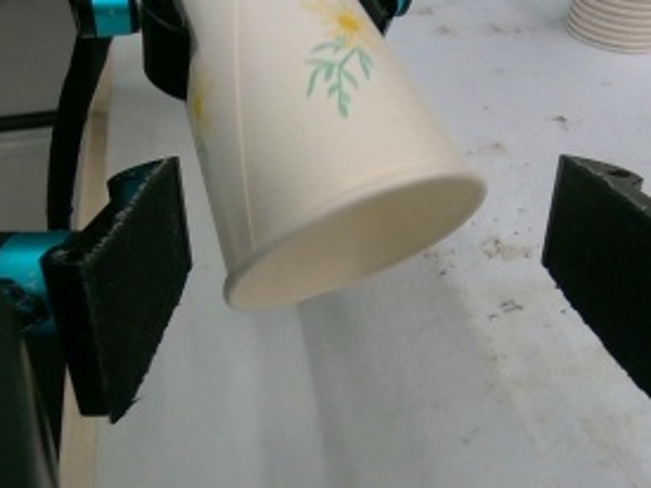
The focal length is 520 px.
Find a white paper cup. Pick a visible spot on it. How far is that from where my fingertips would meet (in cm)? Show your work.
Where the fingertips would meet: pixel (367, 247), depth ≈ 11.2 cm
White paper cup: pixel (342, 185), depth ≈ 9.7 cm
Ahead = object depth − fingertip depth = 9.7 − 11.2 = -1.5 cm
Right of the fingertips ≈ -0.6 cm
Down from the fingertips ≈ -1.2 cm
Distance = √(ahead² + right² + down²) = √((-1.5)² + (-0.6)² + (-1.2)²) = 2.0 cm
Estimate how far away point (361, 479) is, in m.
0.164
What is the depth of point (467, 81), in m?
0.333
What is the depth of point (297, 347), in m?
0.199
